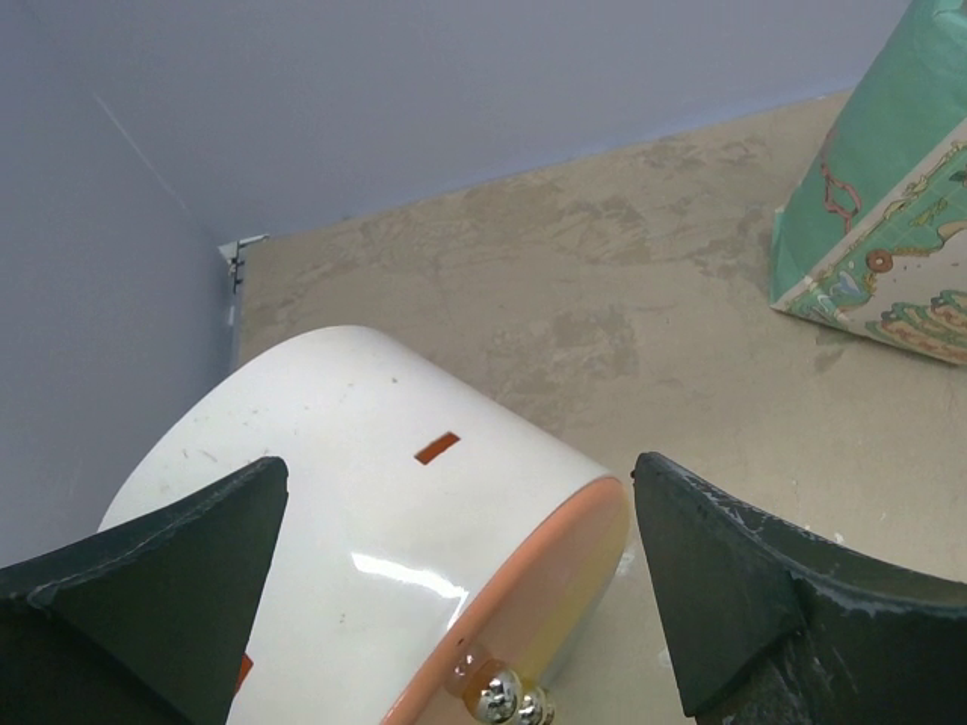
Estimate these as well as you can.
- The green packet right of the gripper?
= Yes
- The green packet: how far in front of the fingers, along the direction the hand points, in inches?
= 10.5
